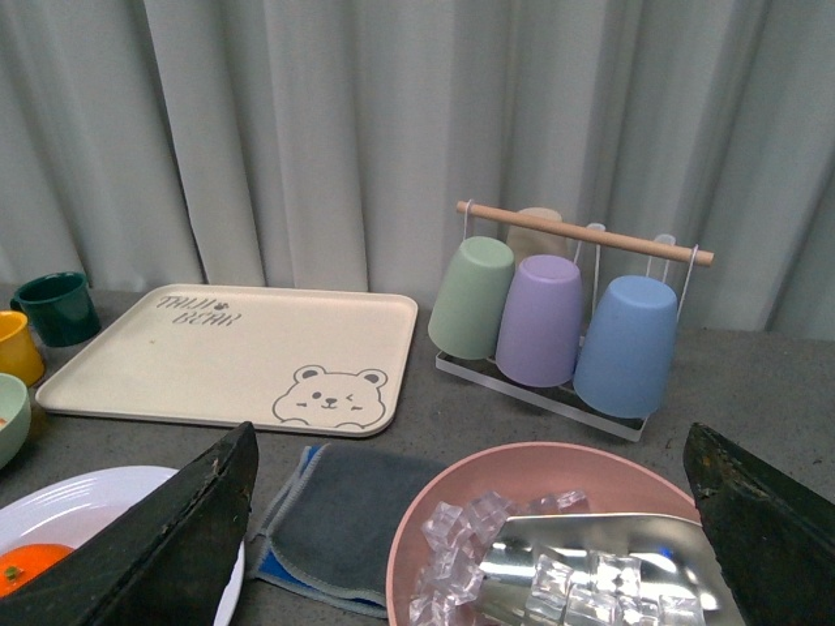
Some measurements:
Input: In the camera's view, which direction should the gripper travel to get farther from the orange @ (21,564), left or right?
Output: right
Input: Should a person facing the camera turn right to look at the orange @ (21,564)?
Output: yes
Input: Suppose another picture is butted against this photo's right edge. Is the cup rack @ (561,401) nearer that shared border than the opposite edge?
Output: yes
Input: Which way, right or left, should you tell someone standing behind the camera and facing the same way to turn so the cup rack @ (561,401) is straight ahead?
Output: right
